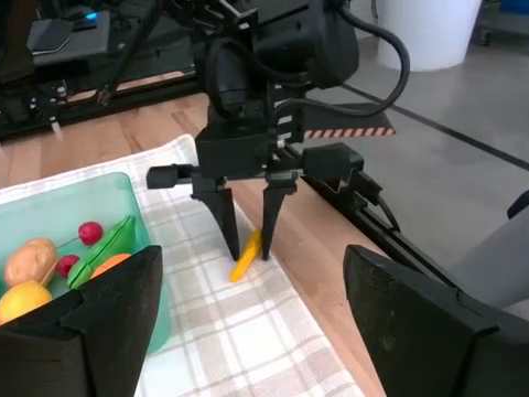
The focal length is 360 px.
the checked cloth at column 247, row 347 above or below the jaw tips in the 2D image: below
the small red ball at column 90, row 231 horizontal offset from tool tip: 15.2 centimetres left
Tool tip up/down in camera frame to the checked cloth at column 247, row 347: down
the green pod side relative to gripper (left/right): left
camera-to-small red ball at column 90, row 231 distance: 38.0 centimetres
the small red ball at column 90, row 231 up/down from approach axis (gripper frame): 10.3 centimetres down
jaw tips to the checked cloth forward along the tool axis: 12.3 centimetres
